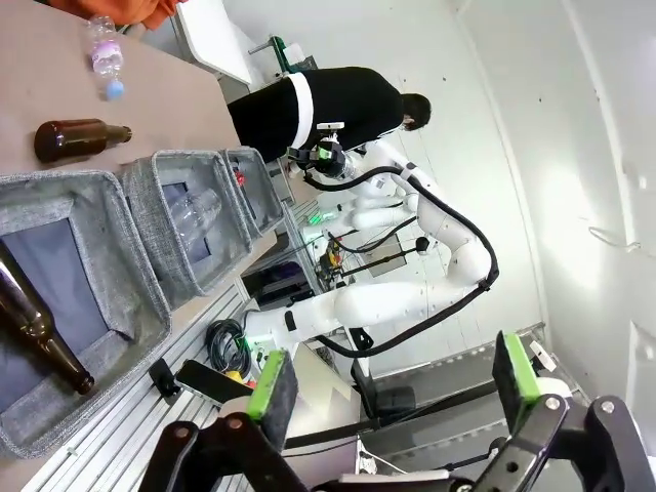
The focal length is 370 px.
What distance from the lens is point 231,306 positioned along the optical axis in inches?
41.46

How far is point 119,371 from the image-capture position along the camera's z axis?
0.349 metres

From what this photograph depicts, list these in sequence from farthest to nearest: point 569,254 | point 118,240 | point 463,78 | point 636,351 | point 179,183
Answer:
1. point 463,78
2. point 569,254
3. point 636,351
4. point 179,183
5. point 118,240

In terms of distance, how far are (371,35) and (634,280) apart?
3055 millimetres

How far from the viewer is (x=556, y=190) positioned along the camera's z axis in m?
2.673

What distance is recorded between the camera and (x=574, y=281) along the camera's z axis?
2.880 m

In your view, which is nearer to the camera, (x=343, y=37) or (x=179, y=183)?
(x=179, y=183)

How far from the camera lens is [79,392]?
303 mm

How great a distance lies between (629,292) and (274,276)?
8.497 feet

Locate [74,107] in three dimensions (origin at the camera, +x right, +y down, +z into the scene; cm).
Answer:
(-38.2, -21.8, 43.7)

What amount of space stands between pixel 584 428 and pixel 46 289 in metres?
0.462

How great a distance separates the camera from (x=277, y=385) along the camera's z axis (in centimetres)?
12.5

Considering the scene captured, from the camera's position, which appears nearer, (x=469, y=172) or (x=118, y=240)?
(x=118, y=240)

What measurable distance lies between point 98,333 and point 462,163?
3518 millimetres

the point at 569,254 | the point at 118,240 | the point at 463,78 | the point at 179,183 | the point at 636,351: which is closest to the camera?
the point at 118,240

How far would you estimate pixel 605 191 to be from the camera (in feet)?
6.561

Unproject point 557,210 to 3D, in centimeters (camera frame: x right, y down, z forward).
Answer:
(198.8, -35.5, 278.6)

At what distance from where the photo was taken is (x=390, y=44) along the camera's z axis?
3.099m

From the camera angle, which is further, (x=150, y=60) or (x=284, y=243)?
(x=284, y=243)

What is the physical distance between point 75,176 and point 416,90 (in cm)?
340.4

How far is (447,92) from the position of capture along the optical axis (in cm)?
318.6

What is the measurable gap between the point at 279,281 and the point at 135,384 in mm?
1840

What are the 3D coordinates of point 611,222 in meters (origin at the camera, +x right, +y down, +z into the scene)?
(1.983, -0.201, 2.058)
